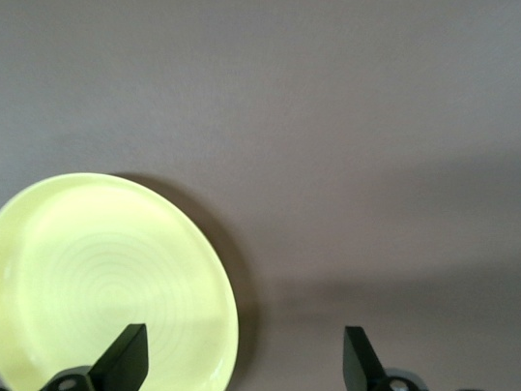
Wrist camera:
what's the side-to-side gap from the fingers to the yellow plate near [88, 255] -> left by 11.3 cm
Which way, up or down in the wrist camera picture, should the jaws move so they point straight at the yellow plate? -> up
The yellow plate: still ahead of the fingertips after they advance 5.5 cm in the direction they face? -> yes
